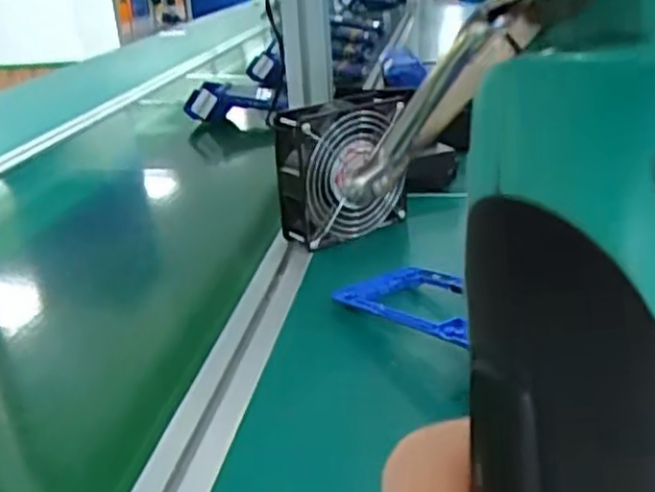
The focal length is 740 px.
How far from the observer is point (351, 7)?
218.0cm

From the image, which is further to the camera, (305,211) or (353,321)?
(305,211)

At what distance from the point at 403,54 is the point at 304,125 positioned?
572mm

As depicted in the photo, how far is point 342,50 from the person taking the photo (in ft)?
4.83

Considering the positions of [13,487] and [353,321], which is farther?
[13,487]

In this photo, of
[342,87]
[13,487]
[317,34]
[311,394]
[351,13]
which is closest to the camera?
[311,394]

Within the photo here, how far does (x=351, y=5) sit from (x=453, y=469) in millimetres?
2209

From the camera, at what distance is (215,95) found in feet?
3.46

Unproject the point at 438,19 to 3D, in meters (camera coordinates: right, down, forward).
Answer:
(0.312, -0.634, 2.079)

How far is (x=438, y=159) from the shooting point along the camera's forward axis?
76.9cm

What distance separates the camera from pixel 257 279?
0.63 meters

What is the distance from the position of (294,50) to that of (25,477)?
69.0cm

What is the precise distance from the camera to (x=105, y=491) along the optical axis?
43.59 inches

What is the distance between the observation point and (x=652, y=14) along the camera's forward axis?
0.251ft

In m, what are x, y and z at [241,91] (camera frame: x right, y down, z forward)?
(-0.125, -0.226, 1.101)

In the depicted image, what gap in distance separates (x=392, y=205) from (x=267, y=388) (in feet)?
0.80

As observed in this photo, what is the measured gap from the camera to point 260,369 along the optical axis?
49.6cm

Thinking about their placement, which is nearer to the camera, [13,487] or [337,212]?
[337,212]

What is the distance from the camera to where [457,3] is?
217.0cm

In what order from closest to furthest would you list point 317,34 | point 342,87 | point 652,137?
point 652,137 < point 317,34 < point 342,87

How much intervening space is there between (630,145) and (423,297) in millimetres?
494

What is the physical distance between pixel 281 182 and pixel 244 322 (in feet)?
0.43

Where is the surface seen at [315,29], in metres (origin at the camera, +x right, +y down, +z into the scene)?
(-0.011, -0.215, 0.744)
